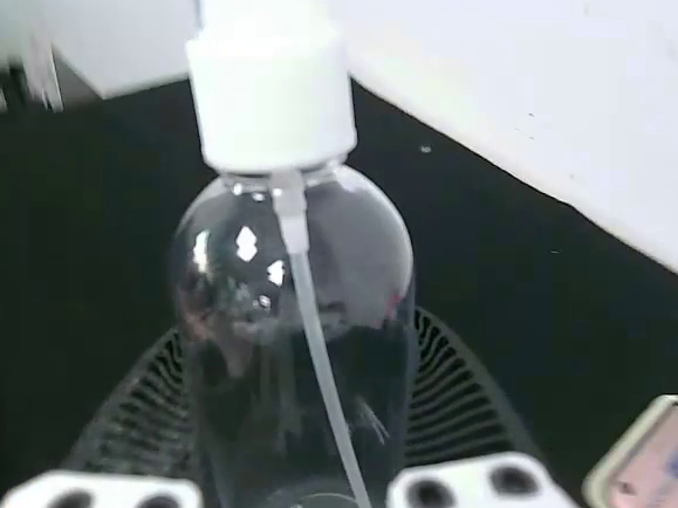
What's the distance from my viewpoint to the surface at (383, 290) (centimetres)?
9.8 centimetres
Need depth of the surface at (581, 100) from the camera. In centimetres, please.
35.9 centimetres
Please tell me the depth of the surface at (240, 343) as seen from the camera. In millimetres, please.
93 millimetres
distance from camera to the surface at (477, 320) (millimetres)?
287 millimetres
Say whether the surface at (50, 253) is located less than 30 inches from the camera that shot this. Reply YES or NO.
YES
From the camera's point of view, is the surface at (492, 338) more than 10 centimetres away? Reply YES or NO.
YES
